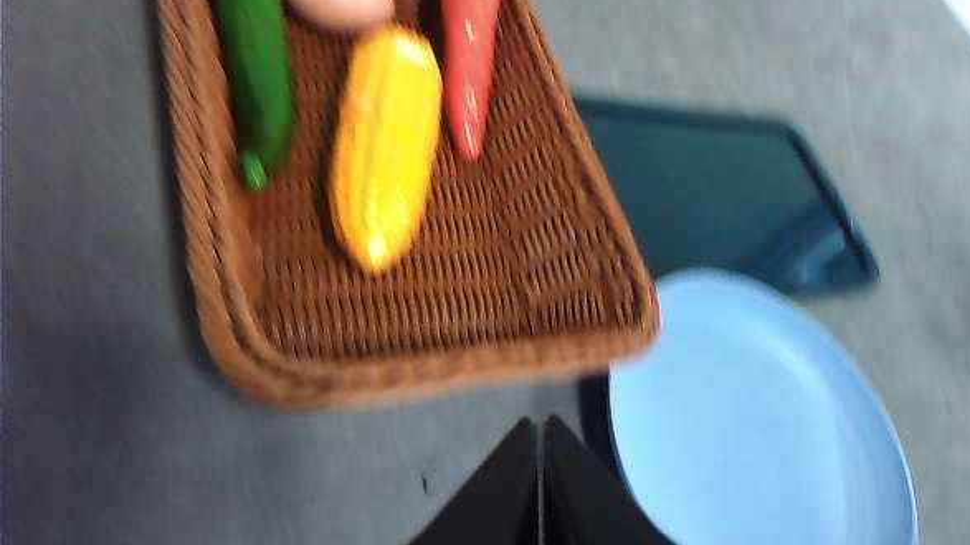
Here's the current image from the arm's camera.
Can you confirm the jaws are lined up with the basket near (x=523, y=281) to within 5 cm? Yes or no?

No

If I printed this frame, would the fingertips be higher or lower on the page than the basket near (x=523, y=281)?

Lower

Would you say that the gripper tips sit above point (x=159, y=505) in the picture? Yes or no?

Yes

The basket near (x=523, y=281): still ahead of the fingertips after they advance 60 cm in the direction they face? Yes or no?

No

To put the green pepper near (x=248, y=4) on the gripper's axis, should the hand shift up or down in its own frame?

Up

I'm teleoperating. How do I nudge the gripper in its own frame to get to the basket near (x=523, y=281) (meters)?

Left by 0.011 m, down by 0.077 m, forward by 0.254 m

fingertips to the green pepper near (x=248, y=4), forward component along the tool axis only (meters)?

0.272 m

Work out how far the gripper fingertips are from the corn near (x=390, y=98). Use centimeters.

25.8 cm

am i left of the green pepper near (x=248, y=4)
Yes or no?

No

